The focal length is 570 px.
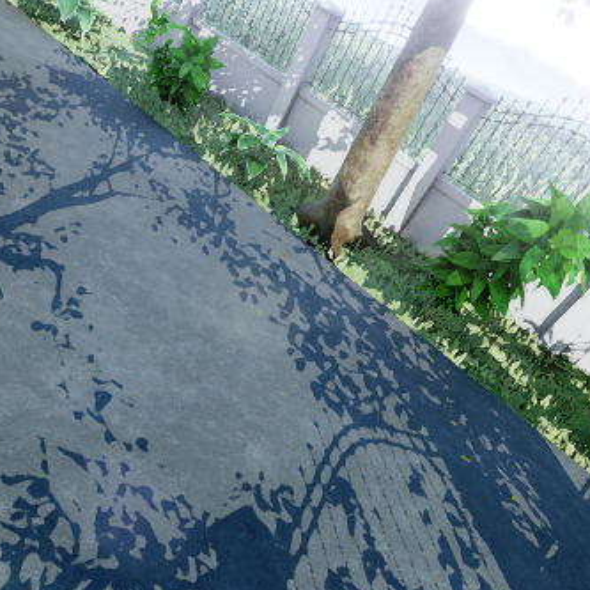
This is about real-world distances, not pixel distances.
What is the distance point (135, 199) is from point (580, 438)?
6.55 meters

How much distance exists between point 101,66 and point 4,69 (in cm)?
246

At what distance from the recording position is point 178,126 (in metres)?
10.4

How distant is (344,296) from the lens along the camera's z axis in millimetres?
8006

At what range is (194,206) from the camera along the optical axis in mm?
8168

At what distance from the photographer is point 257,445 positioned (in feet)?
15.3

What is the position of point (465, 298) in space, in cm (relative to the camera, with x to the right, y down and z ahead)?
(207, 11, 775)

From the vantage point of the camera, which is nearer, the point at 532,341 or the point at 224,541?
the point at 224,541

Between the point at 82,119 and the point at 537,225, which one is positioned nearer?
the point at 537,225

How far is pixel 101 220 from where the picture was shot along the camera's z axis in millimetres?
6593

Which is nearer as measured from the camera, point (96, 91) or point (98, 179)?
point (98, 179)

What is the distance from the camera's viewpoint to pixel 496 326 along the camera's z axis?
954 centimetres

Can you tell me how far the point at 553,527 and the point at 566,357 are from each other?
4.37 metres

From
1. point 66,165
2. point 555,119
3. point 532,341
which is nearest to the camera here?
point 66,165

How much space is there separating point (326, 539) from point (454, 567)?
46.9 inches

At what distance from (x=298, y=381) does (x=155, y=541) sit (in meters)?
2.63

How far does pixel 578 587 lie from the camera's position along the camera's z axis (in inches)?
203

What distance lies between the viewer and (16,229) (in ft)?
18.4

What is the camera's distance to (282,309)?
6882mm

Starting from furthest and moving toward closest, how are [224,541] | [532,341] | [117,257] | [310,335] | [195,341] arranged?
1. [532,341]
2. [310,335]
3. [117,257]
4. [195,341]
5. [224,541]

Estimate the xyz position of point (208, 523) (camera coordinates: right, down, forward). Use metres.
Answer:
(-0.60, 1.59, 3.72)

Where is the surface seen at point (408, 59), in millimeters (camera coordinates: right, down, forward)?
(1355, -2952, 8386)

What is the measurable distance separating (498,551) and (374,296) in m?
4.24
